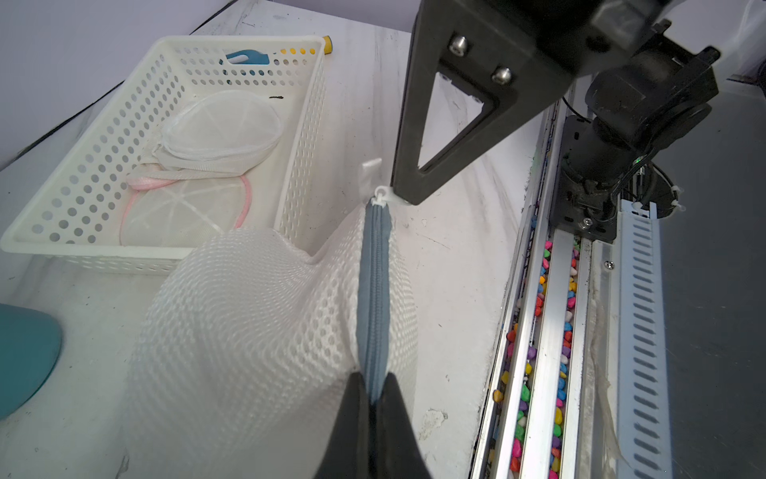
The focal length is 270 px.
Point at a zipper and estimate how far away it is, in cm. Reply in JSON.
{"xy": [373, 308], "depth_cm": 9.0}
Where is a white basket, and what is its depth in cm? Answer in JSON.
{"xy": [68, 223], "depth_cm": 28.9}
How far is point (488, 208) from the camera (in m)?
0.350
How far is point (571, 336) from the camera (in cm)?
27.8
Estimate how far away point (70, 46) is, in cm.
41.8
